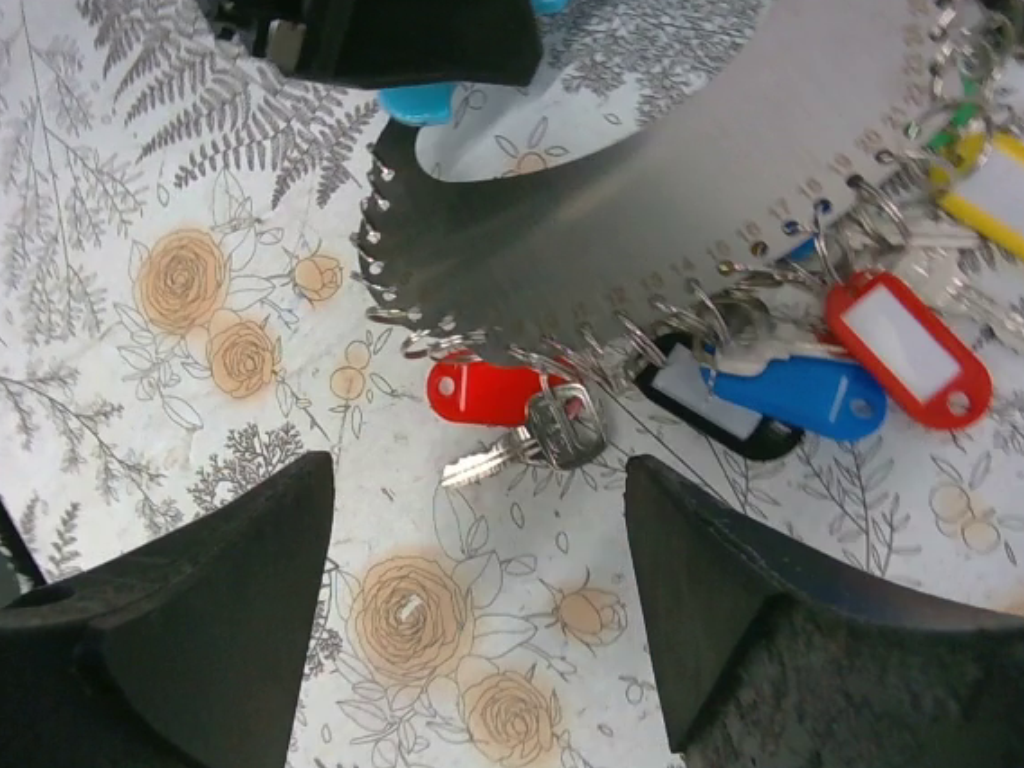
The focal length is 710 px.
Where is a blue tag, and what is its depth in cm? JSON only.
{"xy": [824, 395], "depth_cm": 18.2}
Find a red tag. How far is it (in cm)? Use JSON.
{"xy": [877, 318], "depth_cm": 18.2}
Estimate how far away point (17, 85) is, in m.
0.29
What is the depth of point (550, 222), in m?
0.19
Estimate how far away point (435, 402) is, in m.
0.21
